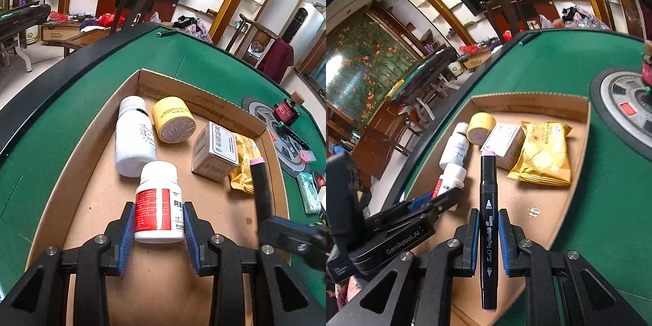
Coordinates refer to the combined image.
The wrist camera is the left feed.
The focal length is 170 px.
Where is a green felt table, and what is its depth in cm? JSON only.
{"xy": [36, 165], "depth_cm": 13.0}
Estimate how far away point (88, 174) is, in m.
0.13
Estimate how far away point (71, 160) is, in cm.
10.6
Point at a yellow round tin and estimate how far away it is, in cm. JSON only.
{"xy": [173, 119], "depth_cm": 15.2}
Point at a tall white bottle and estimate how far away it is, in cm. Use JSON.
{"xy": [134, 137], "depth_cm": 12.8}
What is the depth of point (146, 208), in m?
0.10
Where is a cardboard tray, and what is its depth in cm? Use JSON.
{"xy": [215, 197], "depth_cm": 16.1}
